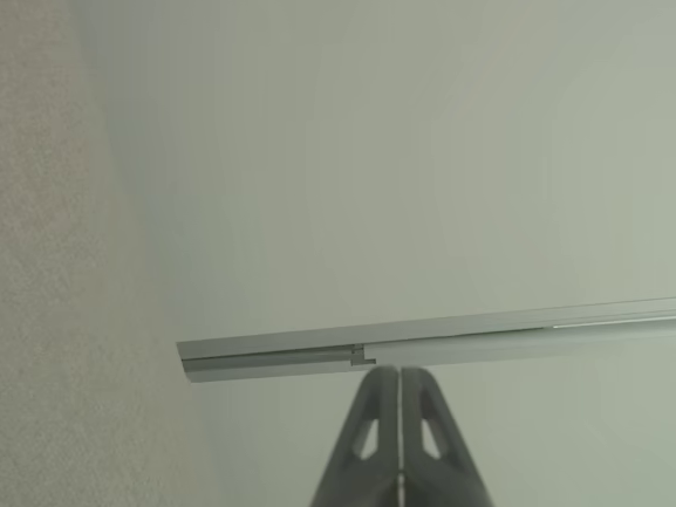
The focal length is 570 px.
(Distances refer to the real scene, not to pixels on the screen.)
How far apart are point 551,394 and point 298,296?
0.386 meters

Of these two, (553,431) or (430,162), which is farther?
(553,431)

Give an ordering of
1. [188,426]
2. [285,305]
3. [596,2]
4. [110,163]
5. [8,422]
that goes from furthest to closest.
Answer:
[285,305], [596,2], [188,426], [110,163], [8,422]

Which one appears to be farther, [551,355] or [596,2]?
[551,355]

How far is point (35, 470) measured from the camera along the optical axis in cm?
24.4

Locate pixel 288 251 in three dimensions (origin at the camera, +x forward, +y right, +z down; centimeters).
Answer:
(72.1, -5.9, 0.0)

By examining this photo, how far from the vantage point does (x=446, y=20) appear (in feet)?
2.042

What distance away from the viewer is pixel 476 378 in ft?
2.562

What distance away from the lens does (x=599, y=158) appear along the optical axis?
2.176ft

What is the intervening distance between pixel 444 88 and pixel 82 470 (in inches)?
20.54

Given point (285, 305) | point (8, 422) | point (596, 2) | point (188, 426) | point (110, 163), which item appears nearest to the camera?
point (8, 422)

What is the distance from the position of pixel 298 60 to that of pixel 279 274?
0.808 feet

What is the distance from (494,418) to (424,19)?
1.734 feet

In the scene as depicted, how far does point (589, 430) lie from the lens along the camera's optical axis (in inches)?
31.51

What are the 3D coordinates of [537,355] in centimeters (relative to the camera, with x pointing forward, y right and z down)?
(76.4, 27.5, 14.0)

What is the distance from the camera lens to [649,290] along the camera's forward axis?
28.29 inches

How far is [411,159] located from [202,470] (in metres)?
0.407

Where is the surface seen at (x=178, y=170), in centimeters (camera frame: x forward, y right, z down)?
(69.1, -17.6, -9.0)

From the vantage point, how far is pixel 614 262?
70.8 cm

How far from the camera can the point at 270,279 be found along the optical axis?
0.737m

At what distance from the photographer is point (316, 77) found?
0.649m

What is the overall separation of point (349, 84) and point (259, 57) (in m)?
0.096

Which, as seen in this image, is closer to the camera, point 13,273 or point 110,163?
point 13,273
